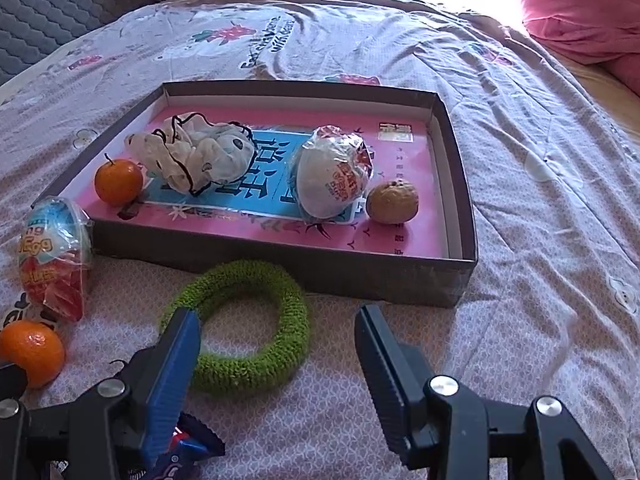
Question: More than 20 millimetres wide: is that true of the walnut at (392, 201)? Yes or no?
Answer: Yes

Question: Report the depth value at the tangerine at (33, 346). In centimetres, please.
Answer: Approximately 15.5 centimetres

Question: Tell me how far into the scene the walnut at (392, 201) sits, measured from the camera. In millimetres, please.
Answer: Approximately 219 millimetres

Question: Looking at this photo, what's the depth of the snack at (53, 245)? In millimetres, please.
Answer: Approximately 184 millimetres

